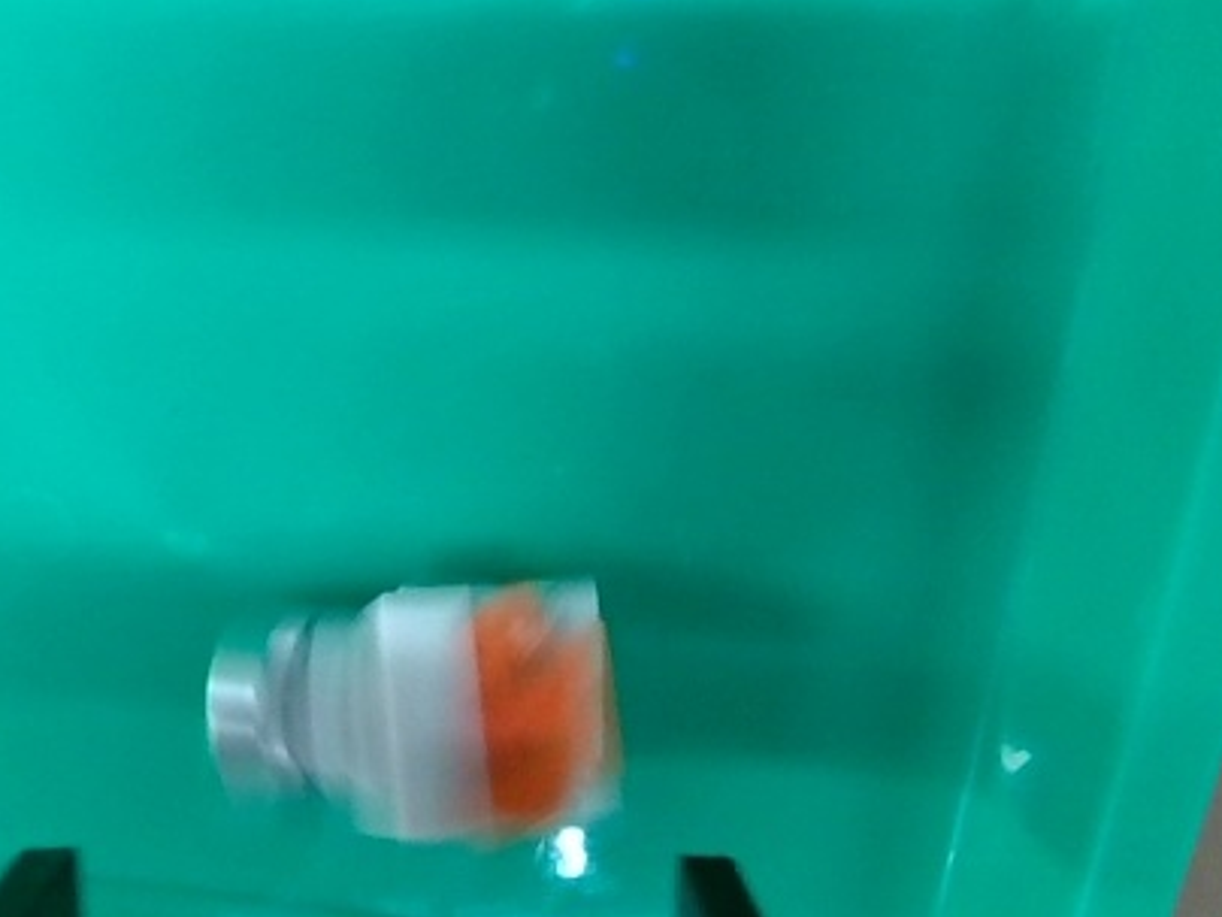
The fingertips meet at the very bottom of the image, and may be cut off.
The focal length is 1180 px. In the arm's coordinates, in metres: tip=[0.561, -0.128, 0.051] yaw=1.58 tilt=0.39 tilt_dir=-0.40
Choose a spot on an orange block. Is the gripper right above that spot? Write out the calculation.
Orange block: pixel (446, 706)
Where the gripper would land: (430, 715)
Offset right in the picture ≈ 0.003 m
Offset up in the picture ≈ 0.001 m
Picture right, in the arm's axes = (cos(yaw), sin(yaw)) = (cos(1.58), sin(1.58)) = (-0.009, 1.000)
Picture up, in the arm's axes = (-sin(yaw), cos(yaw)) = (-1.000, -0.009)
Move = offset right × picture right + offset up × picture up = 0.003 × (-0.009, 1.000) + 0.001 × (-1.000, -0.009) = (-0.001, 0.003) m
Target = tip + move = (0.561, -0.128) + (-0.001, 0.003) = (0.560, -0.125) m
Length of the move = √((-0.001)² + 0.003²) = 0.003 m
Lined up (within 0.02 m)? 0.003 < 0.02, so yes
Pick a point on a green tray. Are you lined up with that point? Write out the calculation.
Green tray: pixel (382, 164)
Where the gripper would land: (430, 715)
Offset right in the picture ≈ -0.008 m
Offset up in the picture ≈ 0.088 m
Picture right, in the arm's axes = (cos(yaw), sin(yaw)) = (cos(1.58), sin(1.58)) = (-0.009, 1.000)
Picture up, in the arm's axes = (-sin(yaw), cos(yaw)) = (-1.000, -0.009)
Move = offset right × picture right + offset up × picture up = -0.008 × (-0.009, 1.000) + 0.088 × (-1.000, -0.009) = (-0.088, -0.009) m
Target = tip + move = (0.561, -0.128) + (-0.088, -0.009) = (0.473, -0.137) m
Length of the move = √((-0.088)² + (-0.009)²) = 0.088 m
Lined up (within 0.02 m)? 0.088 ≥ 0.02, so no
